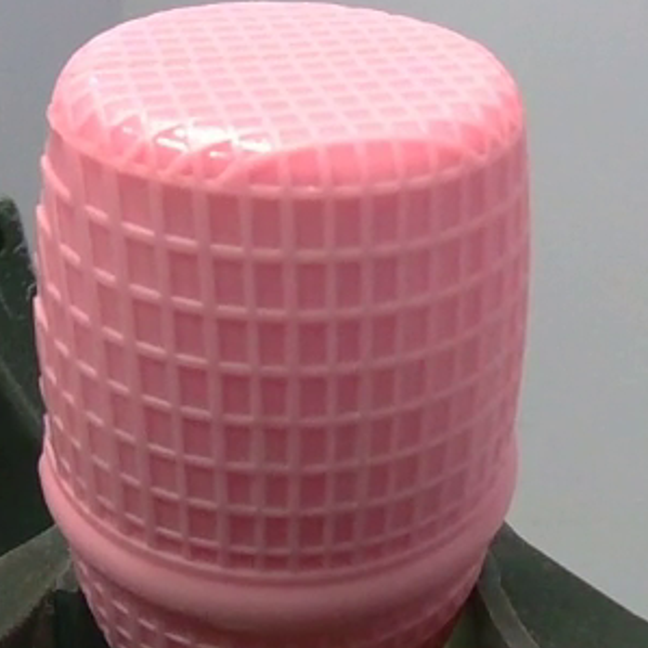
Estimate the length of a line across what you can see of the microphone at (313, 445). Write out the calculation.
Actual size ≈ 4.0 cm
Opposite edges: (44, 445), (514, 445)
Size in the image = 514 - 44 = 470 px
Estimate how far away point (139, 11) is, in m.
0.540
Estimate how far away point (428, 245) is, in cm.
6.5
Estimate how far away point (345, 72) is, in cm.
7.1
